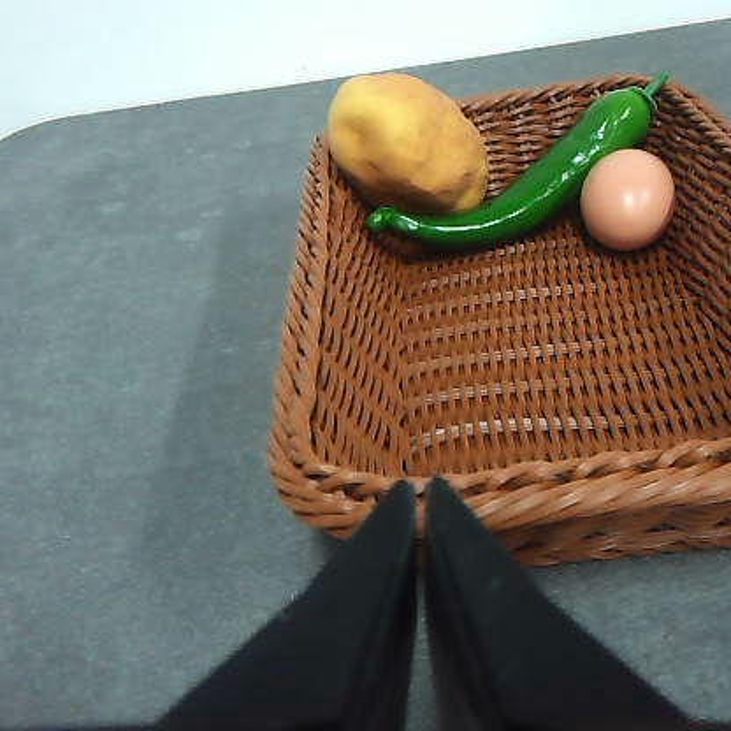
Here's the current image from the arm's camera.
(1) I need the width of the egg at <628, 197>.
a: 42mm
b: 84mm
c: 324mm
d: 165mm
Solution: a: 42mm
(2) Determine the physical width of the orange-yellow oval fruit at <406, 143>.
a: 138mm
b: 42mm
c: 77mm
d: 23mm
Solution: c: 77mm
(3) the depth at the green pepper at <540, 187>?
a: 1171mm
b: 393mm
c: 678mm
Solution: b: 393mm
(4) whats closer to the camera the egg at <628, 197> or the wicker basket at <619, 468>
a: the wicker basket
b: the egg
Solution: a: the wicker basket
